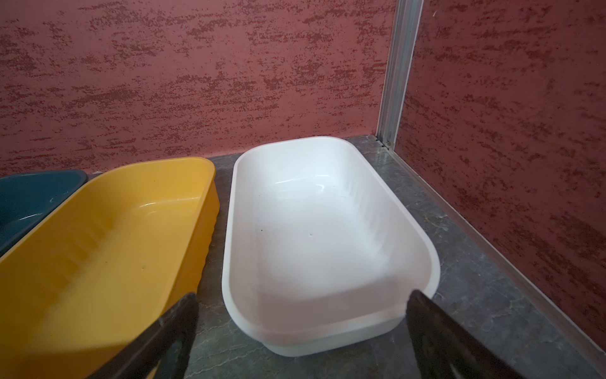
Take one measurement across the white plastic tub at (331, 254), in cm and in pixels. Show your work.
Real size ≈ 16.1 cm
Edges: (223, 264), (414, 219)
Apparent size = √((414 - 223)² + (264 - 219)²) = 196 px
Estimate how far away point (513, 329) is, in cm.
17.6
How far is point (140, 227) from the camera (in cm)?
28.5
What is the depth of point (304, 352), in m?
0.16
